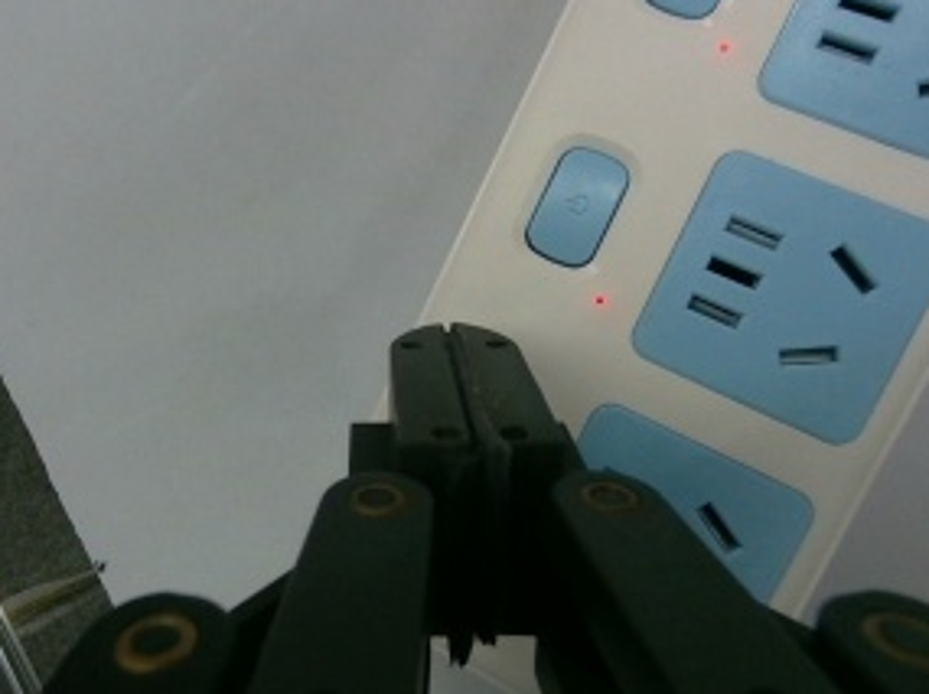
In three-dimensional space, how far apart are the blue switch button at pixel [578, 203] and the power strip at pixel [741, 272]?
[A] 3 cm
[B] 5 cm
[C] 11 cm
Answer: A
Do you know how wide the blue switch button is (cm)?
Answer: 1 cm
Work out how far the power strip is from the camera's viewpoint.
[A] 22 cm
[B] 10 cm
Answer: B
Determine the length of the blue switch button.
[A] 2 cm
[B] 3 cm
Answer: A
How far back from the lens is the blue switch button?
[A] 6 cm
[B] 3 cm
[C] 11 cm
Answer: C
